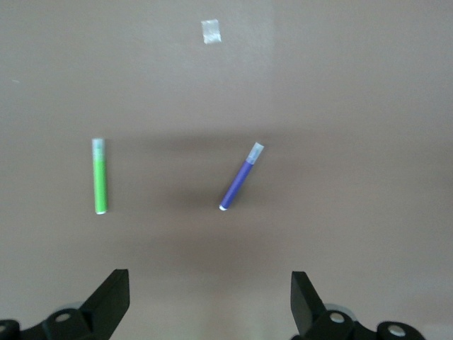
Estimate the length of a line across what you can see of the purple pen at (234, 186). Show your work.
Real size ≈ 13.1 cm
Endpoints: (221, 210), (259, 144)
Apparent size = sqrt((259 - 221)^2 + (210 - 144)^2) = 76 px
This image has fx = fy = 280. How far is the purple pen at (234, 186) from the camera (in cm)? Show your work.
Distance from the camera = focal length * real size / apparent size = 280 * 13.1 / 76 = 48.3 cm
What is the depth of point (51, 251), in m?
0.502
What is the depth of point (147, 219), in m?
0.489
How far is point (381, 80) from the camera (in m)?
0.429
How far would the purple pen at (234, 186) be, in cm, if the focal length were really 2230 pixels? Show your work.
Distance from the camera = focal length * real size / apparent size = 2230 * 13.1 / 76 = 384.4 cm
